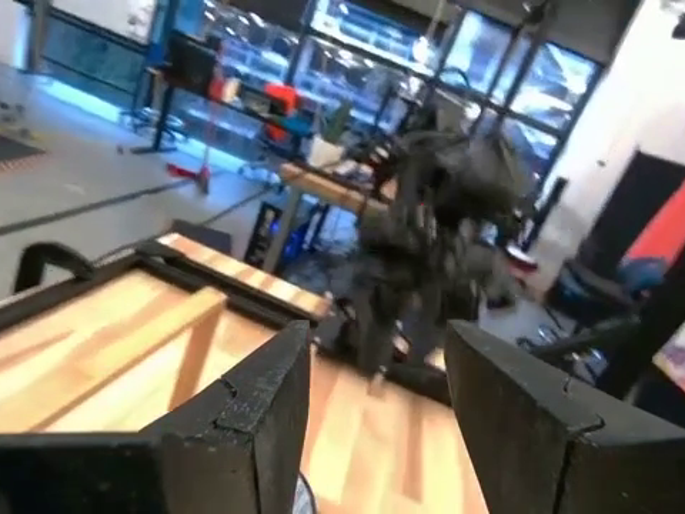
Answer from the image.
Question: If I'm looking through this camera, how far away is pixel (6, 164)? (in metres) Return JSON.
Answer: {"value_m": 3.05}

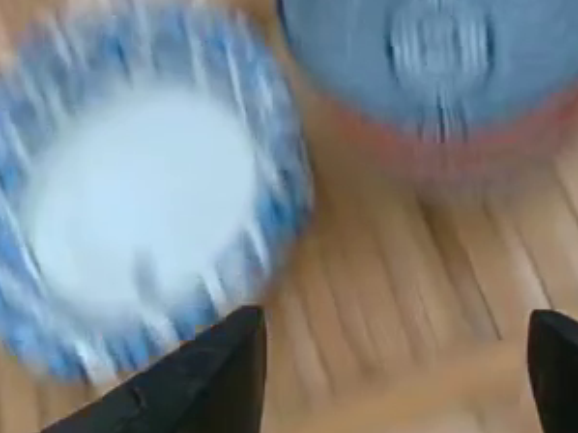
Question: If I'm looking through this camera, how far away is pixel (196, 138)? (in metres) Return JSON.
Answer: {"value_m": 0.32}

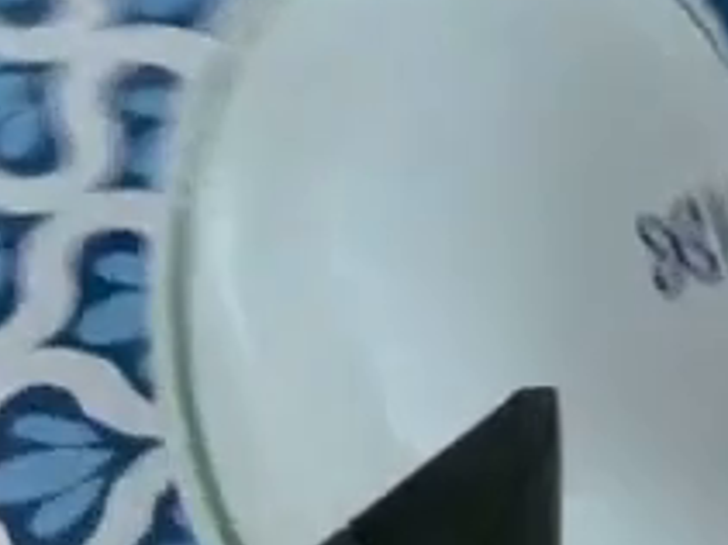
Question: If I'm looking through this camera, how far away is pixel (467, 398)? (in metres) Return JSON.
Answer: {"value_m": 0.15}

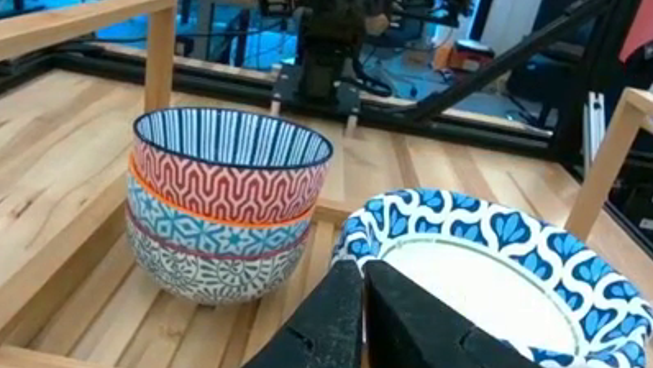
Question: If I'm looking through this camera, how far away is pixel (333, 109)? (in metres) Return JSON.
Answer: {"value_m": 0.73}

